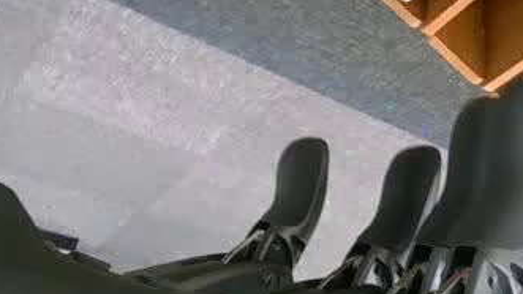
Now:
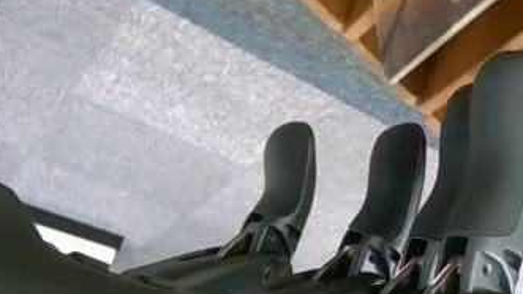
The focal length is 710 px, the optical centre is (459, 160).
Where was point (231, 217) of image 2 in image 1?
[189, 212]
